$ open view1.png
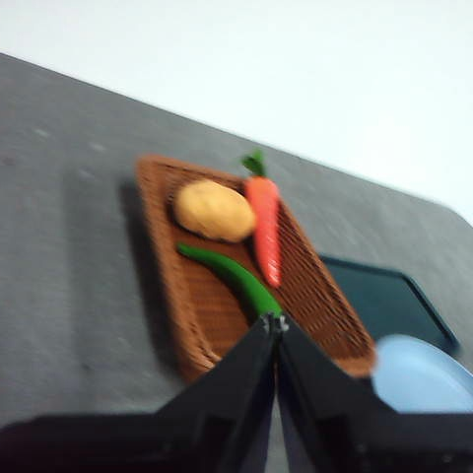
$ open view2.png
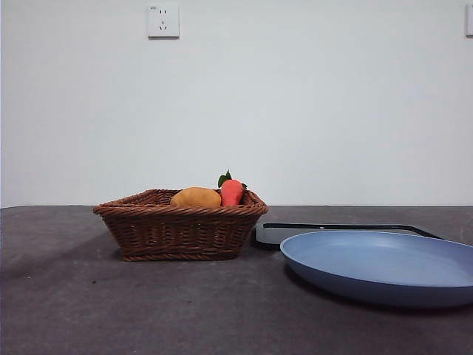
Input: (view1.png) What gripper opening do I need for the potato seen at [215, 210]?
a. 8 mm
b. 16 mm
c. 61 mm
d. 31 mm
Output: c
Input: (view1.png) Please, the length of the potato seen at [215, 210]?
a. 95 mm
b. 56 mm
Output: a
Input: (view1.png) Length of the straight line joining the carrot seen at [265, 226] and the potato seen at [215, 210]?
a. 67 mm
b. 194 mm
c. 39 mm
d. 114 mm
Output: a
